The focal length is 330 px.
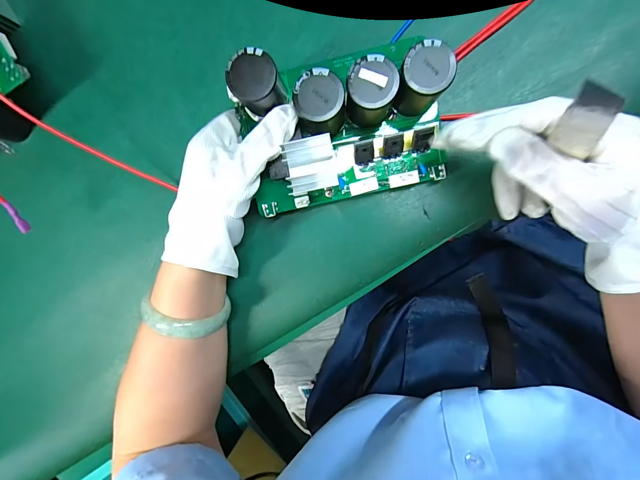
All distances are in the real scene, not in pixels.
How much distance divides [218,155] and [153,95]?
0.138m

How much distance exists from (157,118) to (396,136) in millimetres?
223

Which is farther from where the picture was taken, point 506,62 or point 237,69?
point 506,62

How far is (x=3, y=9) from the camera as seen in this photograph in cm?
31.1

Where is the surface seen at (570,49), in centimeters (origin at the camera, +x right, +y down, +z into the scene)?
(19.7, -14.9, 25.9)

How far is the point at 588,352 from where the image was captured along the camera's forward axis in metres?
0.379

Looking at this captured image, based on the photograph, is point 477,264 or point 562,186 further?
point 477,264

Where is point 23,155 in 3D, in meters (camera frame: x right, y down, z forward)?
(-0.288, -0.082, 0.322)

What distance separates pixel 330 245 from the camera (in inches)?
11.77

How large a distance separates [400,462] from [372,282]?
0.136 meters

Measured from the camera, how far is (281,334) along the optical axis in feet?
1.030

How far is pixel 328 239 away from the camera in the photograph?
0.299 m

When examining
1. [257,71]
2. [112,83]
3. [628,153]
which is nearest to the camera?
[628,153]

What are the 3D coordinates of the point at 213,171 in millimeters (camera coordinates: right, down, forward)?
(-75, -48, 233)

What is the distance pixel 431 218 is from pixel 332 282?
0.339 feet

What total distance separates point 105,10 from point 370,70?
27.7 cm

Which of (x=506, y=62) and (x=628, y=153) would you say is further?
(x=506, y=62)

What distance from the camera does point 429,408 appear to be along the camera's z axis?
0.875ft

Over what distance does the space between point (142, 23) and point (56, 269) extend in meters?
0.258

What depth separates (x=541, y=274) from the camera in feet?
1.452

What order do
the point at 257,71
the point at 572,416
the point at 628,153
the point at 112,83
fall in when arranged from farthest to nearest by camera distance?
1. the point at 112,83
2. the point at 572,416
3. the point at 257,71
4. the point at 628,153

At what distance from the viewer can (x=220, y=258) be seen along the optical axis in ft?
0.797

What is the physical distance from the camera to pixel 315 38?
28.8 cm
